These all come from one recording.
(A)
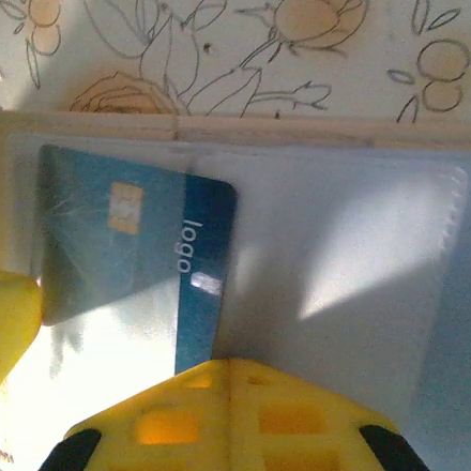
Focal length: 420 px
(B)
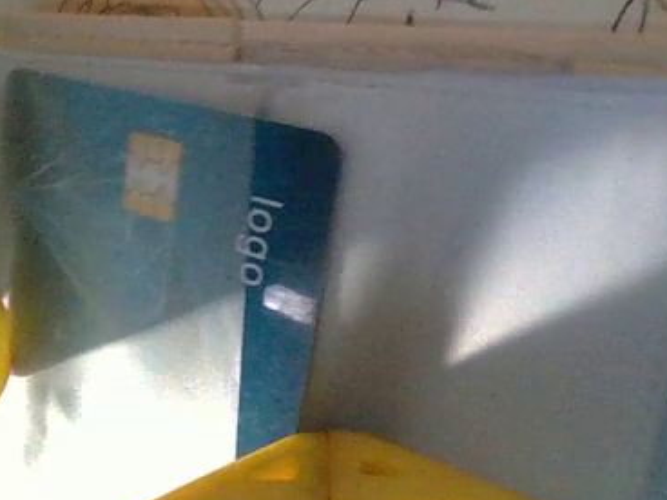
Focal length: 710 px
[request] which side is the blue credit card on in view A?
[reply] left
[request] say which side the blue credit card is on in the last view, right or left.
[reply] left
